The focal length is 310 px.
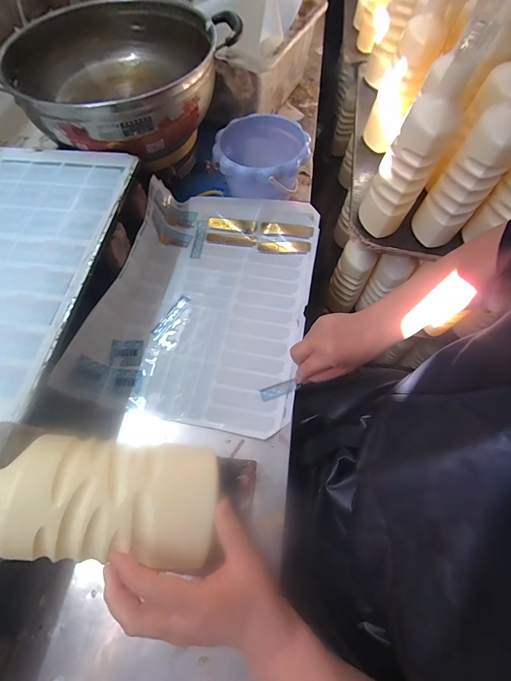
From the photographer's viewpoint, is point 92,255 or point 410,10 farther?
point 410,10

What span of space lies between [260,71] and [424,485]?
0.695m

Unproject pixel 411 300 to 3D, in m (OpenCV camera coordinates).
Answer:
(0.206, -0.052, 0.419)

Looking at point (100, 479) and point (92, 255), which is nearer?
point (100, 479)

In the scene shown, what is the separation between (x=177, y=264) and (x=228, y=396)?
0.260m

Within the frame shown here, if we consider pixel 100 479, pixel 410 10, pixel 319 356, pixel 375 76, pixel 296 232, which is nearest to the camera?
pixel 100 479

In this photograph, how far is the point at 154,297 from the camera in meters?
0.512

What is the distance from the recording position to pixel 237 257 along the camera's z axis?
1.816ft

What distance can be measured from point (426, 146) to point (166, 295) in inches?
16.37

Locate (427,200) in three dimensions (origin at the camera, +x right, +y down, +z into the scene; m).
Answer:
(0.276, -0.223, 0.518)

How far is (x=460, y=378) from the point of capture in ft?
0.850

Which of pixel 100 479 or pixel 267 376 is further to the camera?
pixel 267 376

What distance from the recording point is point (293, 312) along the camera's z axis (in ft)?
1.652

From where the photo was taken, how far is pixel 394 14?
65.7 centimetres

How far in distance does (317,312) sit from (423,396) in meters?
0.934

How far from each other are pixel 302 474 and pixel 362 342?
0.633 feet

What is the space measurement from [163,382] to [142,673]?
0.324 metres

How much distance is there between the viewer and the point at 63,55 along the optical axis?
0.562 metres

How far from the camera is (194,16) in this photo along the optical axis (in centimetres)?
52.7

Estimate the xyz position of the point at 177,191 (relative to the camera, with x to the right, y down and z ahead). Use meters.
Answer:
(-0.152, -0.284, 0.606)

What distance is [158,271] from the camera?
0.535m

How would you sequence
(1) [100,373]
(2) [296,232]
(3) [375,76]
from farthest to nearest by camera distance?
(3) [375,76] > (2) [296,232] > (1) [100,373]

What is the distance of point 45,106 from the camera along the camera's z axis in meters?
0.430
